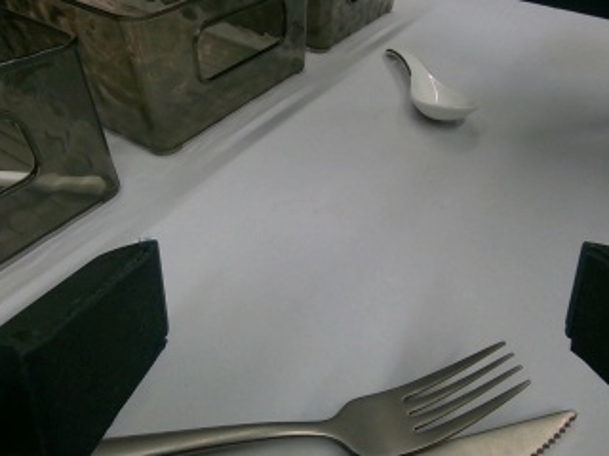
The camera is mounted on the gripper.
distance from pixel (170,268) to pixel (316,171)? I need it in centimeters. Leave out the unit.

9.9

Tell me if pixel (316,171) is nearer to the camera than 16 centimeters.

Nope

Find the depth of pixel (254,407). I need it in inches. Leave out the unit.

5.8

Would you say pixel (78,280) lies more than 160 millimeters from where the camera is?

Nope

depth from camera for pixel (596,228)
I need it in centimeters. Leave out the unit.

21.7

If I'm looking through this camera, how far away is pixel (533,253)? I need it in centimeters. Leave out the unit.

20.3

